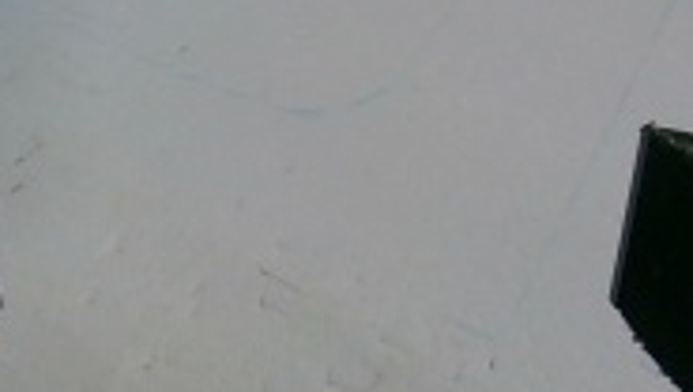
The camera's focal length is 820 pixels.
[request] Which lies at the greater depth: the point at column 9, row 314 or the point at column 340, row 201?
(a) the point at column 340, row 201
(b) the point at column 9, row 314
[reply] (a)
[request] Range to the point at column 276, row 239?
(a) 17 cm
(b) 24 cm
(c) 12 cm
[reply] (b)
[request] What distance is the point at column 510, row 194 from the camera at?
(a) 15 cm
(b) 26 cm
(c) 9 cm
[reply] (b)
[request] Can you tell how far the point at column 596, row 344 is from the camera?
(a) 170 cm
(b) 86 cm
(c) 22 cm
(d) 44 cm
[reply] (c)
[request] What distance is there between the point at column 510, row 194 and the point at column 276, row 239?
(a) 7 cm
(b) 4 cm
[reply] (a)
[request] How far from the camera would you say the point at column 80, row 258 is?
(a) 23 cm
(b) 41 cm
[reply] (a)
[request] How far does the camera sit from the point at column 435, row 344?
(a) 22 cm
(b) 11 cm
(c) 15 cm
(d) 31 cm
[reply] (a)
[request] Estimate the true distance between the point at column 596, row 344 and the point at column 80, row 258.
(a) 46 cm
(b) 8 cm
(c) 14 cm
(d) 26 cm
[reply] (c)
